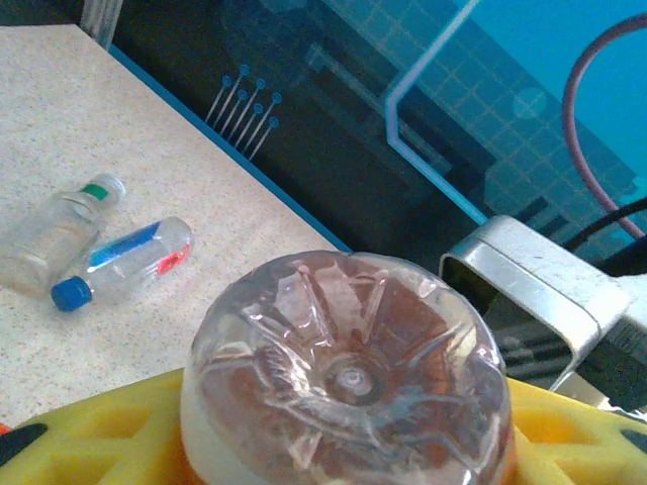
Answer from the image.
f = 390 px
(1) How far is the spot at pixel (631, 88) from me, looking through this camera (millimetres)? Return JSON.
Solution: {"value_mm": 496}
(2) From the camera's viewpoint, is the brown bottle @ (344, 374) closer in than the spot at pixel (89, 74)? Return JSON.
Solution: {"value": true}
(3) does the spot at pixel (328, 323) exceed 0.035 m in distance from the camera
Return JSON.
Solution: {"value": true}
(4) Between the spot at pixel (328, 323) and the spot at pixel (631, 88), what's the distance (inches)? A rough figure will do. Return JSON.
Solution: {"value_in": 24}
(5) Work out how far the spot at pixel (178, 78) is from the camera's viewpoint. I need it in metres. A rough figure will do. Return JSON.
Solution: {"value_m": 0.73}
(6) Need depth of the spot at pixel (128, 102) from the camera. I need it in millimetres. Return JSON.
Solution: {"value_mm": 647}
